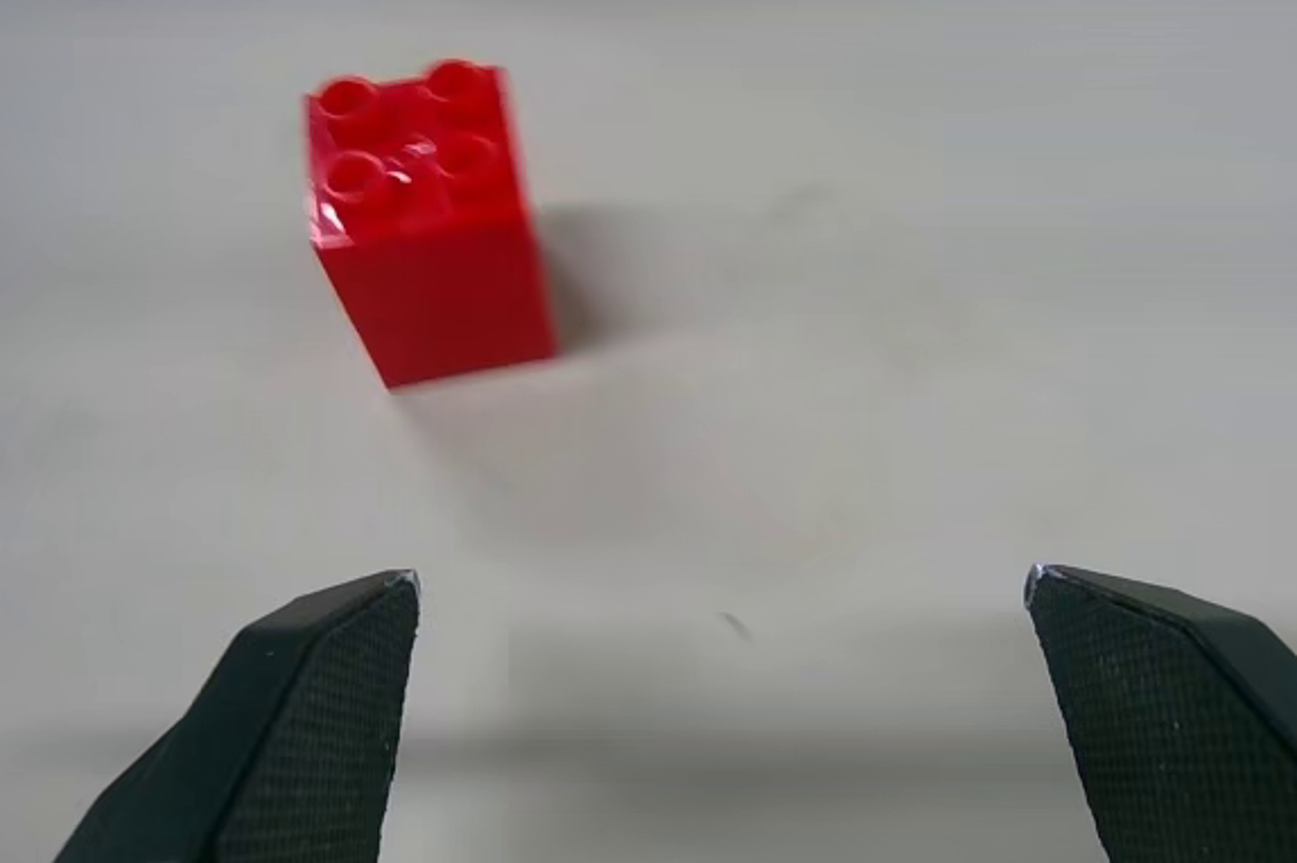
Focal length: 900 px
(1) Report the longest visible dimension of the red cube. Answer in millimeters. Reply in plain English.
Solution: Taking its longest dimension, the red cube measures about 47 mm.
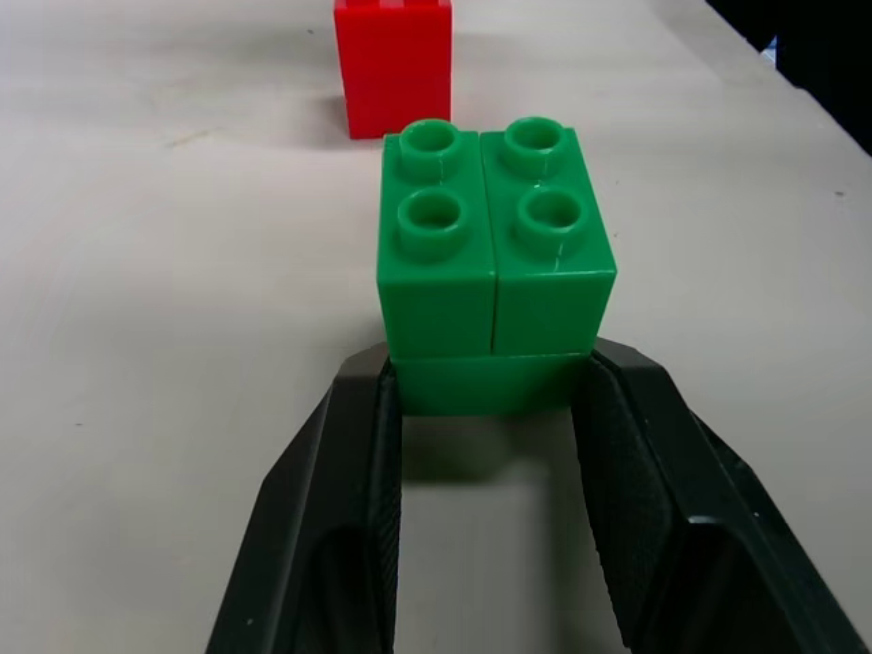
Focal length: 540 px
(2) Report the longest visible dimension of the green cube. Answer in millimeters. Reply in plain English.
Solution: Taking its longest dimension, the green cube measures about 49 mm.
